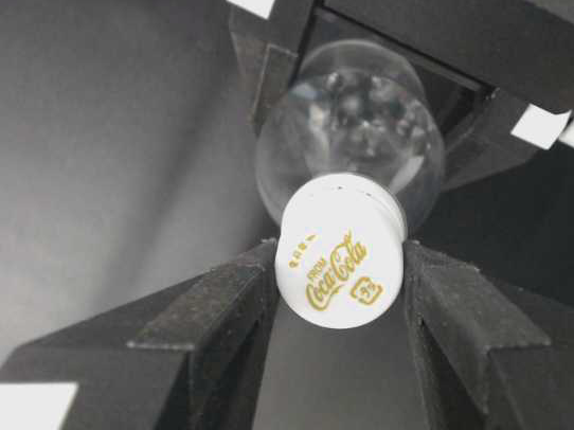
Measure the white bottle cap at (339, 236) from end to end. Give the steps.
Physical size: about 3.8 cm
Edges: (337, 328), (342, 173)
Size in pixels = sqrt((342 - 337)^2 + (328 - 173)^2) = 155 px
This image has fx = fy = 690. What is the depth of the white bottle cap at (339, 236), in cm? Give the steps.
Distance = focal length * physical size / size in pixels = 690 * 3.8 / 155 = 16.9 cm
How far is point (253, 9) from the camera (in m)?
0.22
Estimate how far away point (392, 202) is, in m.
0.17
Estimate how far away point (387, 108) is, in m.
0.21
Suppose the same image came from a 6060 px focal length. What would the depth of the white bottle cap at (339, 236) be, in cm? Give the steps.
Distance = focal length * physical size / size in pixels = 6060 * 3.8 / 155 = 148.6 cm
